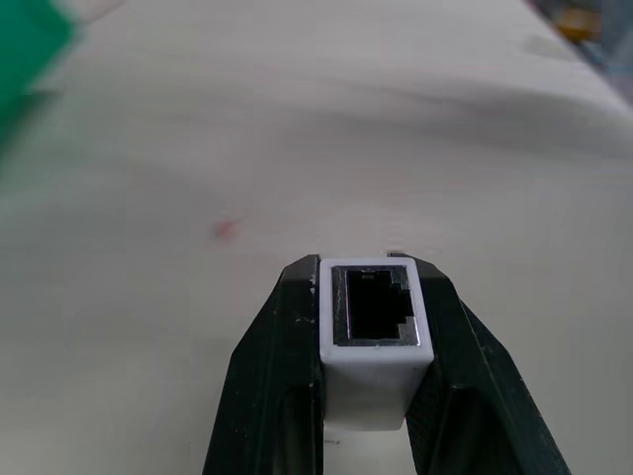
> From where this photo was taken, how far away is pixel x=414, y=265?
I'd estimate 75 mm.
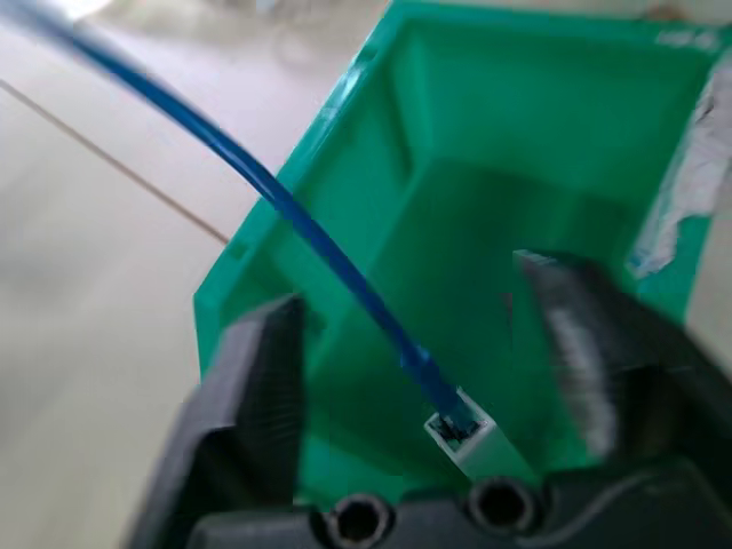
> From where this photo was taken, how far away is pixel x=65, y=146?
I'd estimate 304 mm.
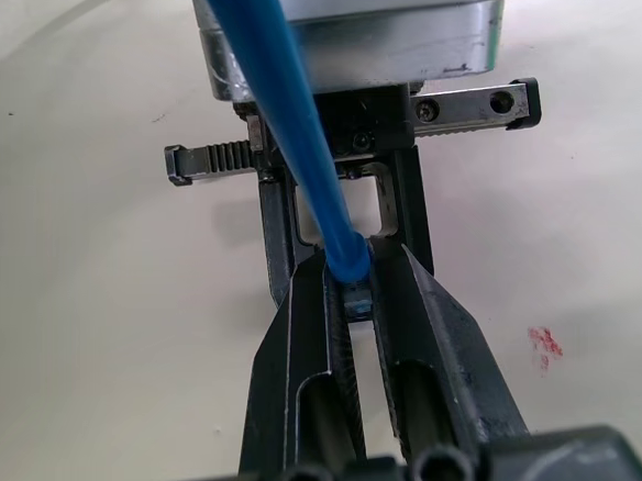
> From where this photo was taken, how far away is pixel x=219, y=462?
I'd estimate 128 mm.
